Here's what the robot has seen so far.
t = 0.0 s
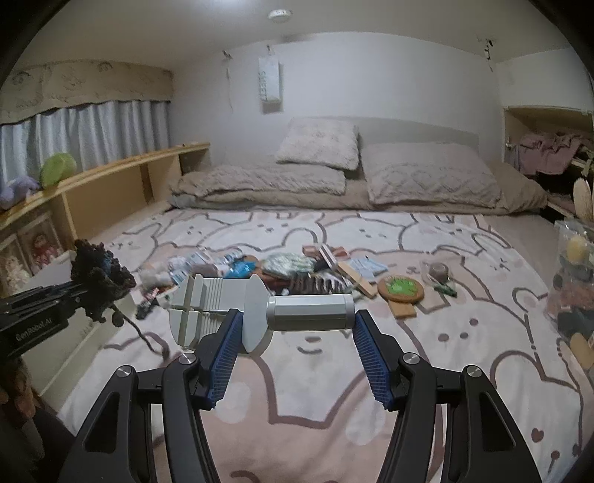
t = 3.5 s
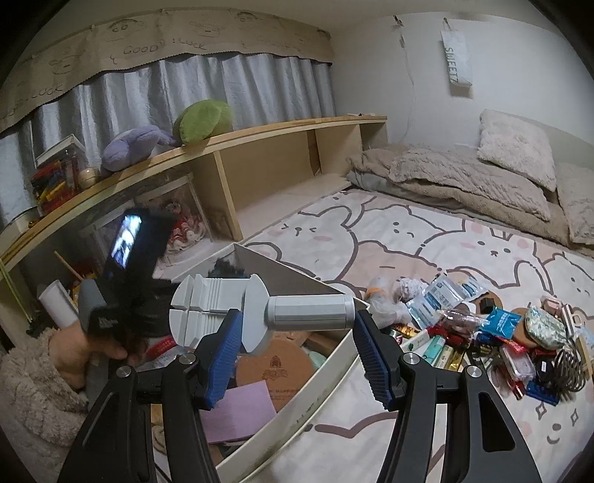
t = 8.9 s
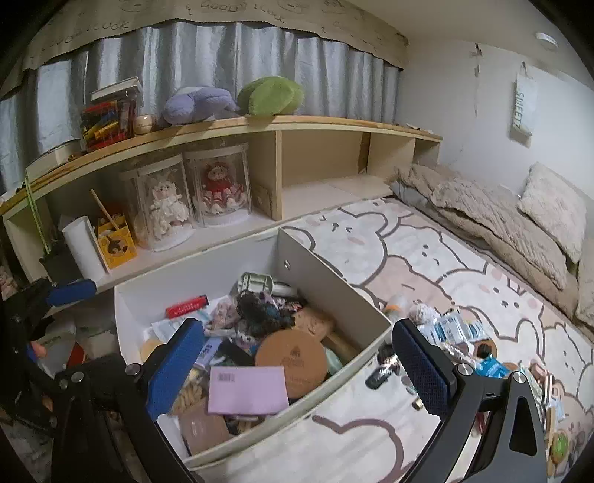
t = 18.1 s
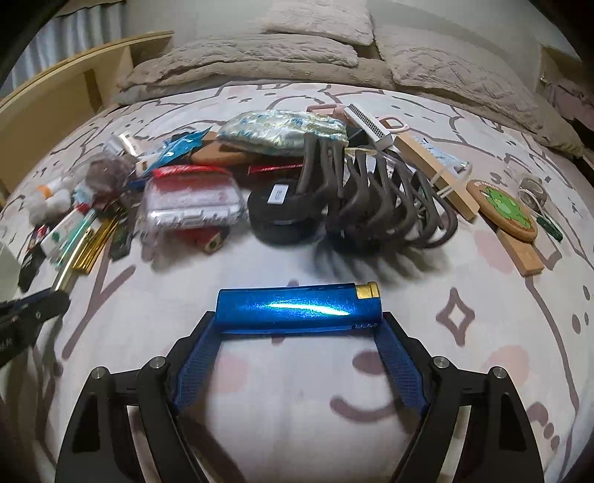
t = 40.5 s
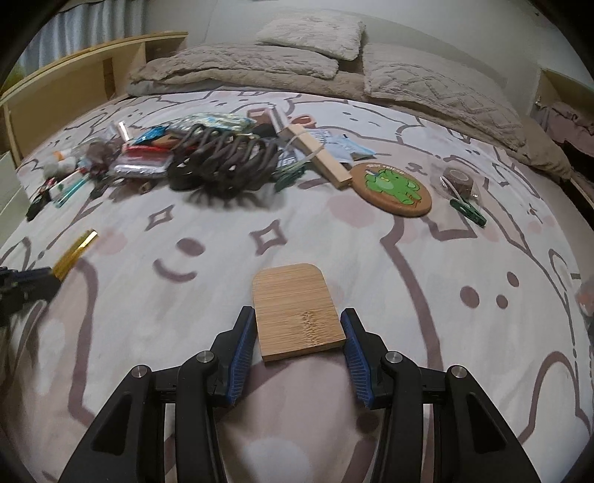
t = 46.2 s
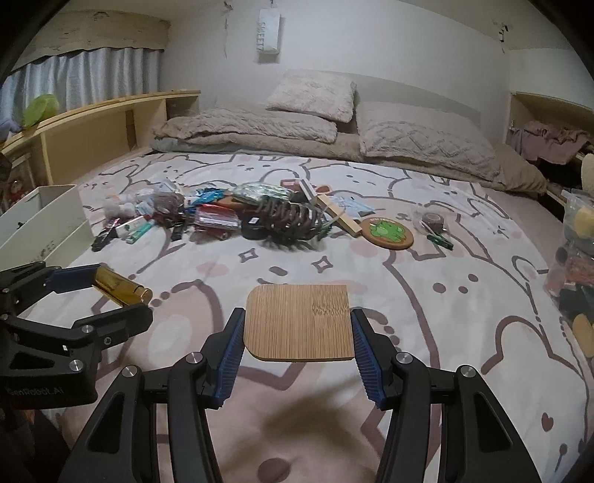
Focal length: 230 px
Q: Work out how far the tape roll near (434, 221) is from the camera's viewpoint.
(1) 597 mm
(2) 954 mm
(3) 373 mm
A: (3)
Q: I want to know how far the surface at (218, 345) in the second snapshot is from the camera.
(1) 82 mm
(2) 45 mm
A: (1)
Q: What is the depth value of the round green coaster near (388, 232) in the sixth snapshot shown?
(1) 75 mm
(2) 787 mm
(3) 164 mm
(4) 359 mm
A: (4)
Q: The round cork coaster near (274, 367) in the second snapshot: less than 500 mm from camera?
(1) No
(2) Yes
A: (2)
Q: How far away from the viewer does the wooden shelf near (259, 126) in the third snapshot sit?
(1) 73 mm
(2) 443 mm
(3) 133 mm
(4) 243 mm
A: (2)
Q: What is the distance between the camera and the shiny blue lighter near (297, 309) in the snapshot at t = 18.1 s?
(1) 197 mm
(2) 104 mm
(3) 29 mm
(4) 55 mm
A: (2)
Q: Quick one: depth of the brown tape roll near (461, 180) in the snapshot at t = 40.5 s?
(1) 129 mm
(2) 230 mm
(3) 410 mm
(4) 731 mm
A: (2)
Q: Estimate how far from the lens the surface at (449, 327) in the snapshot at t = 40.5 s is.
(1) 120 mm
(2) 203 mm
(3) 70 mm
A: (1)
